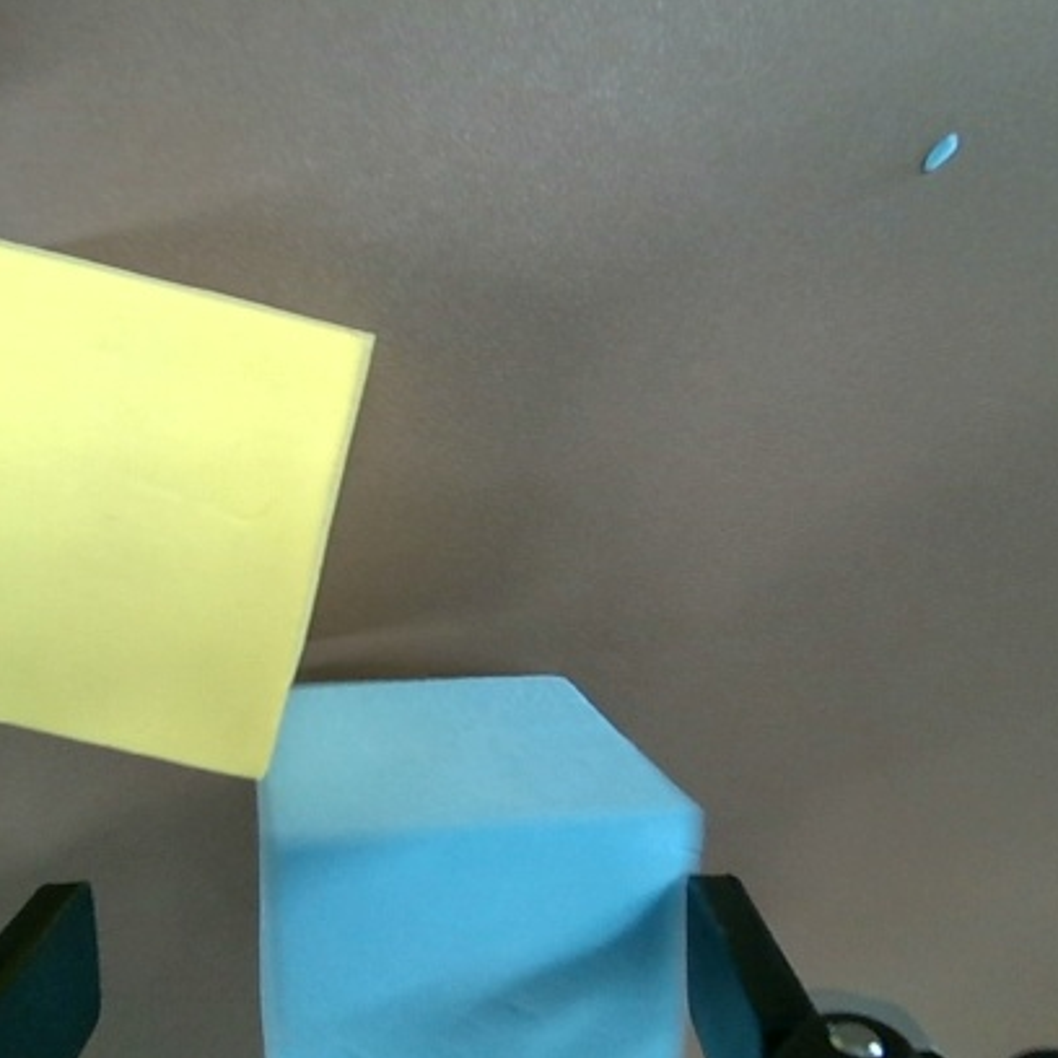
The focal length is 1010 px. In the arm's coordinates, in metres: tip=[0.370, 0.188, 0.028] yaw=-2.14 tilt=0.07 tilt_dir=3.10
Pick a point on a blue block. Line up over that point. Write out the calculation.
Blue block: pixel (478, 857)
Spot straight below the gripper: (391, 895)
Offset right in the image: about 0.012 m
Offset up in the image: about 0.020 m
Image right, in the arm's axes = (cos(yaw), sin(yaw)) = (cos(-2.14), sin(-2.14)) = (-0.539, -0.842)
Image up, in the arm's axes = (-sin(yaw), cos(yaw)) = (0.842, -0.539)
Move = offset right * image right + offset up * image up = 0.012 * (-0.539, -0.842) + 0.020 * (0.842, -0.539) = (0.010, -0.021) m
New position = tip + move = (0.370, 0.188) + (0.010, -0.021) = (0.380, 0.167) m
Distance to move = sqrt(0.010^2 + (-0.021)^2) = 0.023 m
Lined up to begin with (within 0.02 m)? 0.023 >= 0.02, so no
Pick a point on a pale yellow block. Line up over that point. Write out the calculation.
Pale yellow block: pixel (84, 460)
Spot straight below the gripper: (391, 895)
Offset right in the image: about -0.036 m
Offset up in the image: about 0.075 m
Image right, in the arm's axes = (cos(yaw), sin(yaw)) = (cos(-2.14), sin(-2.14)) = (-0.539, -0.842)
Image up, in the arm's axes = (-sin(yaw), cos(yaw)) = (0.842, -0.539)
Move = offset right * image right + offset up * image up = -0.036 * (-0.539, -0.842) + 0.075 * (0.842, -0.539) = (0.083, -0.010) m
New position = tip + move = (0.370, 0.188) + (0.083, -0.010) = (0.453, 0.178) m
Distance to move = sqrt(0.083^2 + (-0.010)^2) = 0.084 m
Lined up to begin with (within 0.02 m)? 0.084 >= 0.02, so no
